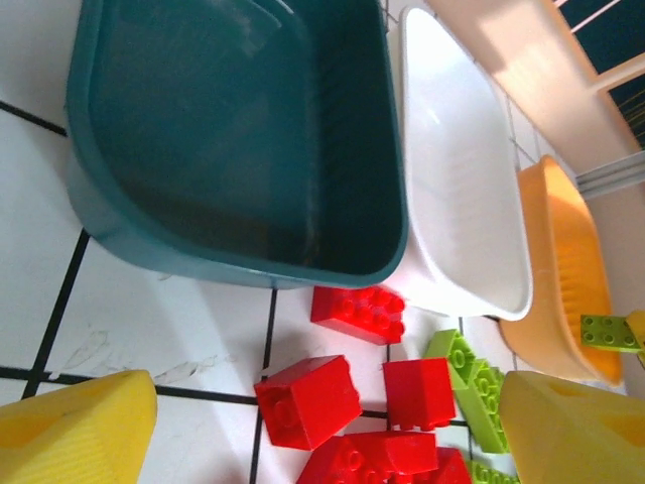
<question>Tell me how much farther the gripper must advance to line up with the dark teal tray located at column 233, row 132.</question>
<answer>17.1 centimeters</answer>
<question>How far forward is the red bricks located at column 306, row 400, measured from the fingertips along where the gripper points?</question>
<answer>6.4 centimeters</answer>
<question>Does reaching the dark teal tray located at column 233, row 132 mean moving the hand left or right?</question>
<answer>left</answer>
<question>what correction lines the end effector up with the red bricks located at column 306, row 400? horizontal and vertical</question>
<answer>0.8 centimeters left / 7.4 centimeters down</answer>
